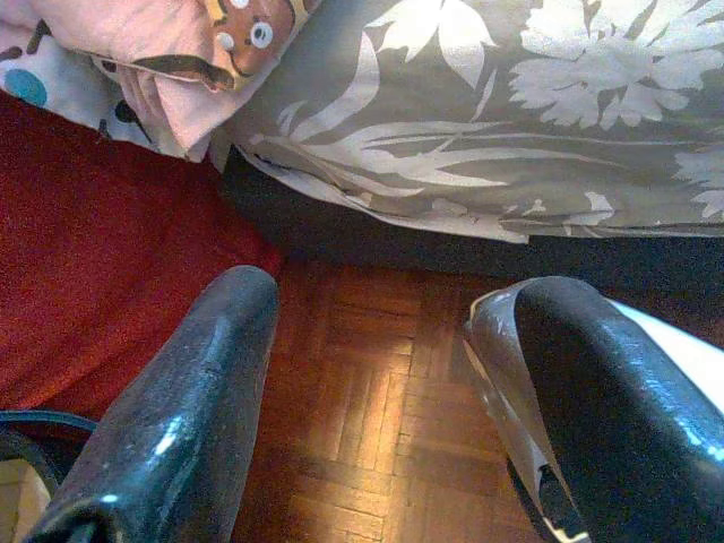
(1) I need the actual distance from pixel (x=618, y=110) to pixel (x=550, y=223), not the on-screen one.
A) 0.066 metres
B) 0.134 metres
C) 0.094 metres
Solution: B
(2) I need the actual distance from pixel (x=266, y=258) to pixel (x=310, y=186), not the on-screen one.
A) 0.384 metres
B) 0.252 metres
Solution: B
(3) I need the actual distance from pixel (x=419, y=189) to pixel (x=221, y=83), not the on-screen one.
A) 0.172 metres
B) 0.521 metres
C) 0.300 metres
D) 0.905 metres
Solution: A
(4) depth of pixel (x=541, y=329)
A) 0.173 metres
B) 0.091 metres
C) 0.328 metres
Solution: B
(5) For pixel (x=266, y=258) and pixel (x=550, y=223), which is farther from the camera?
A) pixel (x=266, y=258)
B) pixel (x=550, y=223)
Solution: A
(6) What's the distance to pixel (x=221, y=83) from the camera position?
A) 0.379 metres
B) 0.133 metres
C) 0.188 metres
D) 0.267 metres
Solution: D
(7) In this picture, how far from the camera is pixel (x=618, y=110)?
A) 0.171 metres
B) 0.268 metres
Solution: B
